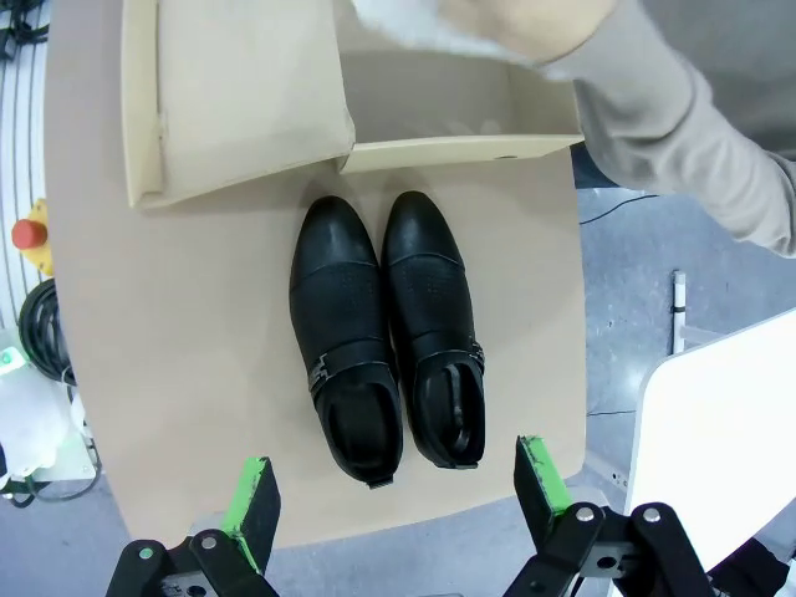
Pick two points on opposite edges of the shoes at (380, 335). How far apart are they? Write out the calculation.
Actual span ≈ 16.2 cm
Opposite edges: (302, 353), (471, 316)
Apparent span = √((471 − 302)² + (353 − 316)²) = 173 px
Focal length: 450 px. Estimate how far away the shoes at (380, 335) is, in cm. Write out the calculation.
Depth = focal length × actual span / apparent span = 450 × 16.2 / 173 = 42.1 cm
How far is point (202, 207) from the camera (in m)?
0.41
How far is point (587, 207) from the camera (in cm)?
149.4
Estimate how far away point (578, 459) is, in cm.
55.3
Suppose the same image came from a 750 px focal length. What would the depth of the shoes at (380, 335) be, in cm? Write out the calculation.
Depth = focal length × actual span / apparent span = 750 × 16.2 / 173 = 70.2 cm
